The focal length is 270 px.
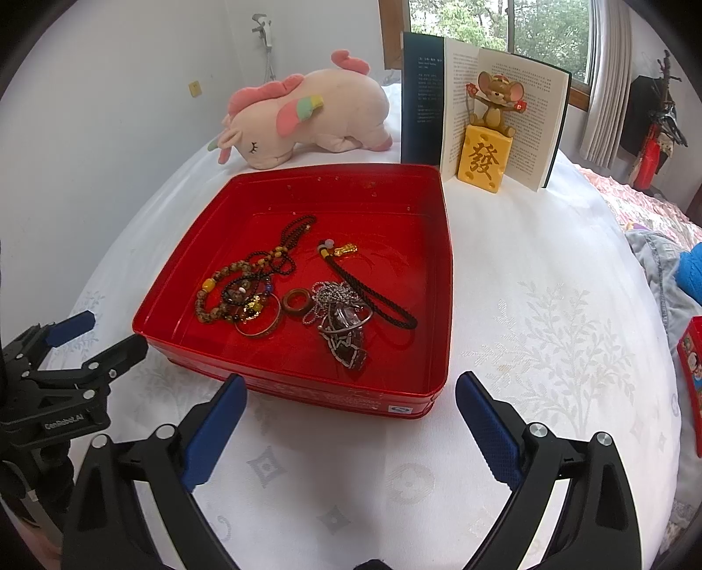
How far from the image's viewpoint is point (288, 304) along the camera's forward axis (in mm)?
242

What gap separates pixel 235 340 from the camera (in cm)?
23.3

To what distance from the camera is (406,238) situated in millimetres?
282

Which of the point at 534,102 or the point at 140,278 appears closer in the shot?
the point at 534,102

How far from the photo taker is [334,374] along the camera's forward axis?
20.5 cm

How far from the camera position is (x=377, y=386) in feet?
0.642

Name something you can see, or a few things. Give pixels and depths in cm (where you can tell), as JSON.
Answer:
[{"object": "red tray", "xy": [438, 262]}, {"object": "black cord", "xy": [373, 293]}, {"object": "open book", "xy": [456, 98], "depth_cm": 24.7}]

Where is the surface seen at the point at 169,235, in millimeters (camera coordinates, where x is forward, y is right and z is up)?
(363, -302, 103)

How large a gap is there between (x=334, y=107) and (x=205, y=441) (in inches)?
17.23

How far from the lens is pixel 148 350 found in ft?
0.771

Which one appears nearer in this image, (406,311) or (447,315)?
(447,315)

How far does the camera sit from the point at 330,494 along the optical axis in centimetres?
15.1

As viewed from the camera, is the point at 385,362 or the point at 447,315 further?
the point at 385,362

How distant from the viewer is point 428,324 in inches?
8.64

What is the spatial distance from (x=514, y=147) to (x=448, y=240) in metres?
0.285

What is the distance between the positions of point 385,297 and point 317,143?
1.079 ft

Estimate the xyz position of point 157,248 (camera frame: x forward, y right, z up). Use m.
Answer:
(0.349, -0.316, 0.081)

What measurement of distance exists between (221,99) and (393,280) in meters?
1.716
